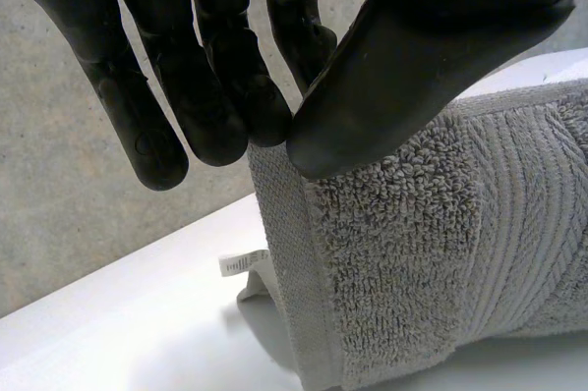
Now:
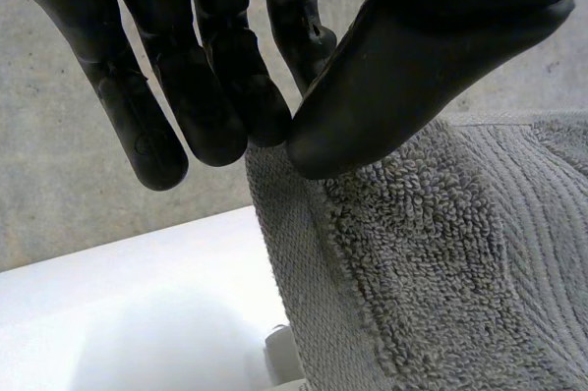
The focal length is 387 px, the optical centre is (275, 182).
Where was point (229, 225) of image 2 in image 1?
[194, 235]
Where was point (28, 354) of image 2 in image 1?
[49, 371]
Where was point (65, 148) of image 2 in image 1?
[39, 200]
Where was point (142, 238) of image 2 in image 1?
[122, 261]
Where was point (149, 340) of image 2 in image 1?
[141, 340]
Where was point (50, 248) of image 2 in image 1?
[44, 286]
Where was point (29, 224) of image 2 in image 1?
[22, 270]
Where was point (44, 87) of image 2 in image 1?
[9, 153]
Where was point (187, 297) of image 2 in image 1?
[165, 302]
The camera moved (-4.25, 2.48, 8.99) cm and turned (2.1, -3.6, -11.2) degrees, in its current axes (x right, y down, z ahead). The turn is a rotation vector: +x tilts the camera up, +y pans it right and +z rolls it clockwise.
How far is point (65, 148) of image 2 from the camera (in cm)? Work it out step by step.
Match in image 1: (39, 200)
Lens distortion: small
With the camera's turn undone = (39, 200) rotated by (-2.1, 3.6, 11.2) degrees = (71, 171)
Parallax in y = 171 - 148 = 23 px
Pixels from centre = 171 - 182 = -11 px
Depth = (focal length · move down - pixels from centre · move ahead) / parallax = (387 · 2.48 - (-11) · 8.99) / 23 = (959.76 - (-98.89)) / 23 = 1058.65 / 23 = 46.0 cm
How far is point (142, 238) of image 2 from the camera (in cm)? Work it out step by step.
Match in image 1: (122, 261)
Lens distortion: small
With the camera's turn undone = (122, 261) rotated by (-2.1, 3.6, 11.2) degrees = (135, 245)
Parallax in x = 135 - 142 = -7 px, too small to triangulate
Depth by eye ≈ 49.0 cm
